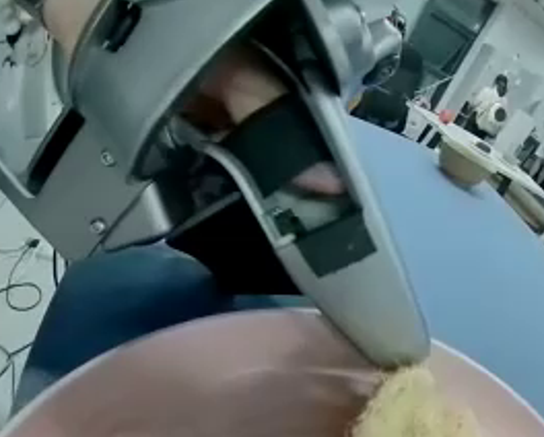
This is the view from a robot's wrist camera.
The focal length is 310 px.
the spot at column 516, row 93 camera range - 3.553 m
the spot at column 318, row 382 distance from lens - 0.110 m
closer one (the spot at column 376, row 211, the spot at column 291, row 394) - the spot at column 376, row 211
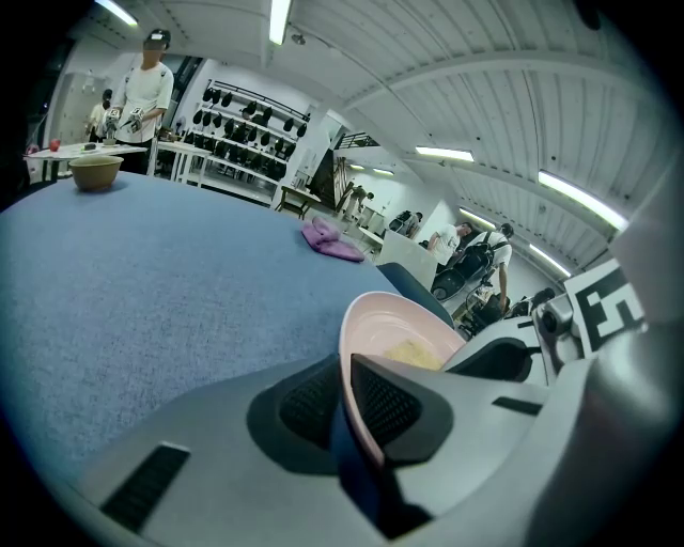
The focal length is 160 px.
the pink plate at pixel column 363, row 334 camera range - 0.149 m
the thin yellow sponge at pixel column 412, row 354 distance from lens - 0.155 m
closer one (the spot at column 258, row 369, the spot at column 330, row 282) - the spot at column 258, row 369
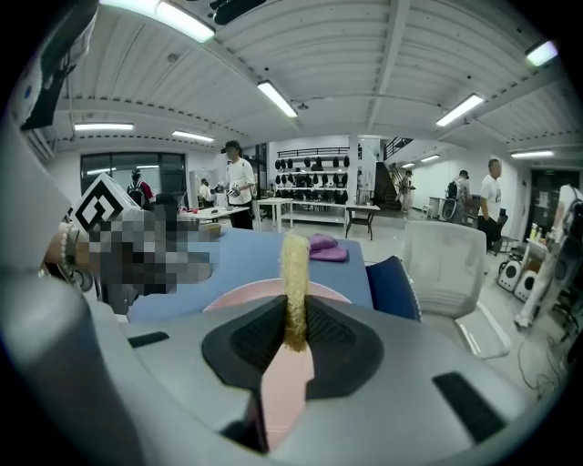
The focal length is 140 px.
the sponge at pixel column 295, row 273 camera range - 0.107 m
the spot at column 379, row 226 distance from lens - 3.264 m
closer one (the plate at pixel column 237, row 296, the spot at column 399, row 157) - the plate at pixel column 237, row 296
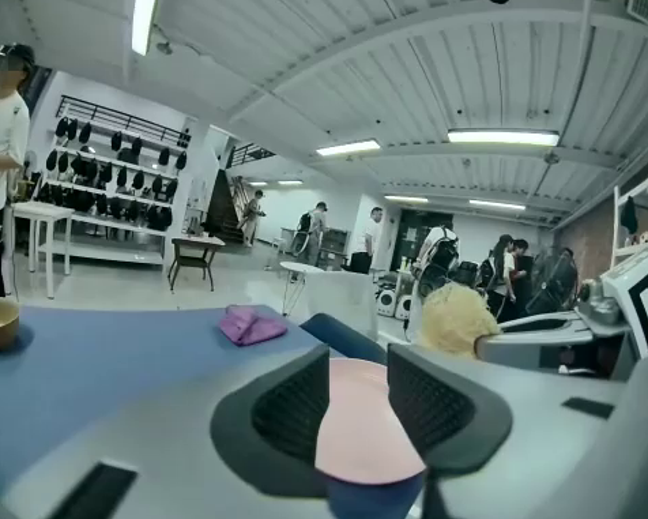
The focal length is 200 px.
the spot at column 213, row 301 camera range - 2.257 m
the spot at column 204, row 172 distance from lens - 3.953 m
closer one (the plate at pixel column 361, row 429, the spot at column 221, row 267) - the plate at pixel column 361, row 429
